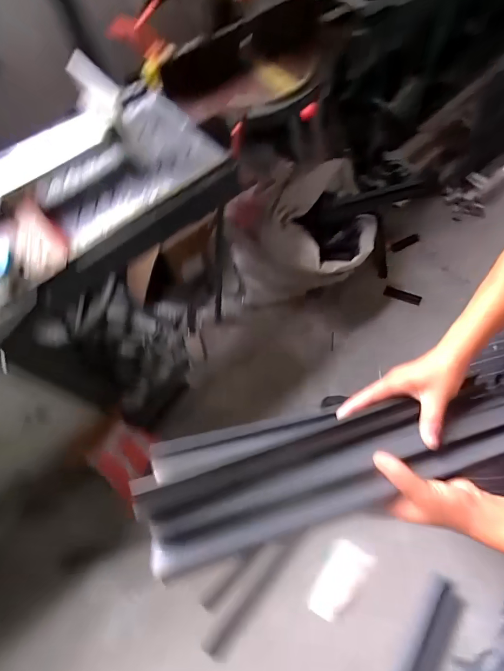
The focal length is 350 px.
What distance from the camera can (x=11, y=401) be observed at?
1.170 m

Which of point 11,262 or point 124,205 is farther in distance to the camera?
point 124,205

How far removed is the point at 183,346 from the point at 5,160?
774 mm

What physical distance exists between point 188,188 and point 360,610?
4.131ft

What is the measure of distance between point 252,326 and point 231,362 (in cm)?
16.9

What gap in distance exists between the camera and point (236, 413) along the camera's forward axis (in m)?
1.365

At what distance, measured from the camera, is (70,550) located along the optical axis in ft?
3.748

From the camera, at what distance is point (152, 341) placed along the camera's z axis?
1.387 m

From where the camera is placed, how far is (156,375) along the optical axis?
1378 mm

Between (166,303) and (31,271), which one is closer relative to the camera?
(31,271)

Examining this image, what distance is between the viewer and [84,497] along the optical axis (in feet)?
3.908

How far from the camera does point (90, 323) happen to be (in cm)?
130.2

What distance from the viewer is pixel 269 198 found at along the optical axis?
128.7cm

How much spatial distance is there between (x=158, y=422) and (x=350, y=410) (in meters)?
1.055

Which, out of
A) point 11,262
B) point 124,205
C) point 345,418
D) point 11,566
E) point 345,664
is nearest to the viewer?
point 345,418

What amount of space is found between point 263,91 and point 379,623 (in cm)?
153.3

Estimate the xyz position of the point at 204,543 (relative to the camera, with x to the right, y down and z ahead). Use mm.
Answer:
(-45, 205, 339)

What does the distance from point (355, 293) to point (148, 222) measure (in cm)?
91.3

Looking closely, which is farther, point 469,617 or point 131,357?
point 131,357

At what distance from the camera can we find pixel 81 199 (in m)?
0.843

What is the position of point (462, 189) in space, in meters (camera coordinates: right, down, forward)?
(0.956, -0.657, 1.528)

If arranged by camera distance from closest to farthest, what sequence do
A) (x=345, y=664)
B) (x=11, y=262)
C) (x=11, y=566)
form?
(x=11, y=262), (x=345, y=664), (x=11, y=566)

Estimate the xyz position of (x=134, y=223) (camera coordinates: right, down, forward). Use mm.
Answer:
(-254, -244, 794)
